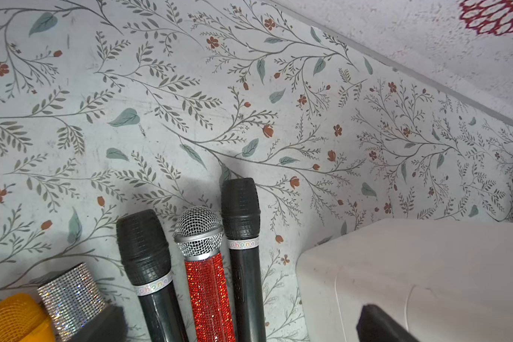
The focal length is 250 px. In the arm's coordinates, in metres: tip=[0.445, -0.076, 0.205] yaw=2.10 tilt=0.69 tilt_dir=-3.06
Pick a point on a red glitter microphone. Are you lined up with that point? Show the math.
Red glitter microphone: pixel (199, 229)
Where the gripper would land if lowered vertically: (192, 253)
Offset right in the picture ≈ 0.006 m
Offset up in the picture ≈ 0.023 m
Picture right, in the arm's axes = (cos(yaw), sin(yaw)) = (cos(2.10), sin(2.10)) = (-0.505, 0.863)
Picture up, in the arm's axes = (-sin(yaw), cos(yaw)) = (-0.863, -0.505)
Move = offset right · picture right + offset up · picture up = 0.006 · (-0.505, 0.863) + 0.023 · (-0.863, -0.505) = (-0.023, -0.006) m
Target = tip + move = (0.445, -0.076) + (-0.023, -0.006) = (0.422, -0.082) m
Length of the move = √((-0.023)² + (-0.006)²) = 0.024 m
Lined up (within 0.02 m)? 0.024 ≥ 0.02, so no
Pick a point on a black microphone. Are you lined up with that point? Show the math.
Black microphone: pixel (142, 243)
Where the gripper would land if lowered vertically: (192, 253)
Offset right in the picture ≈ -0.046 m
Offset up in the picture ≈ 0.012 m
Picture right, in the arm's axes = (cos(yaw), sin(yaw)) = (cos(2.10), sin(2.10)) = (-0.505, 0.863)
Picture up, in the arm's axes = (-sin(yaw), cos(yaw)) = (-0.863, -0.505)
Move = offset right · picture right + offset up · picture up = -0.046 · (-0.505, 0.863) + 0.012 · (-0.863, -0.505) = (0.013, -0.046) m
Target = tip + move = (0.445, -0.076) + (0.013, -0.046) = (0.458, -0.122) m
Length of the move = √(0.013² + (-0.046)²) = 0.048 m
Lined up (within 0.02 m)? 0.048 ≥ 0.02, so no
